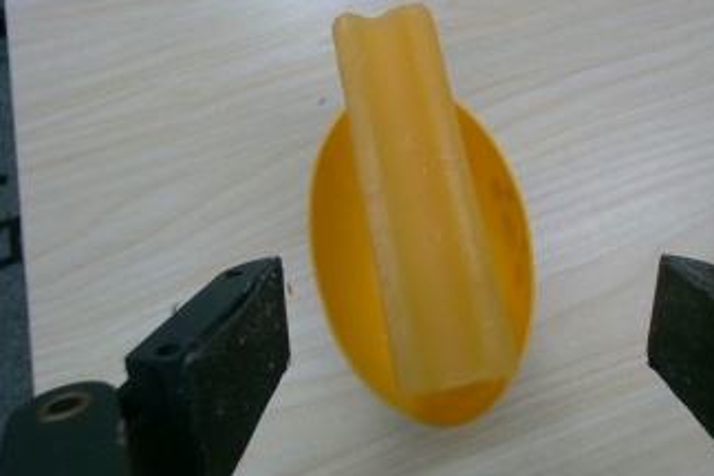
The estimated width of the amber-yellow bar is 3.1 centimeters.
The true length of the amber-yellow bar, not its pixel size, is 11.0 centimeters.
